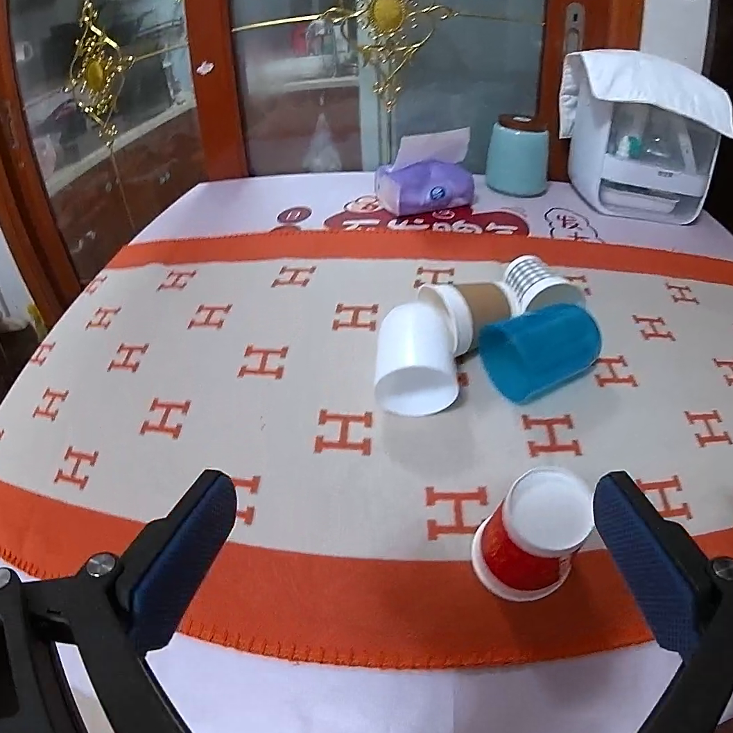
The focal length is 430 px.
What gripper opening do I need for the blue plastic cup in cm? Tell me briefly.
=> About 7.2 centimeters, judging by the image.
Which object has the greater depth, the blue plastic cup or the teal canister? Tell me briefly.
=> The more distant is the teal canister.
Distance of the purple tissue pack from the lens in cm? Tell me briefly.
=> 61.1 centimeters, roughly.
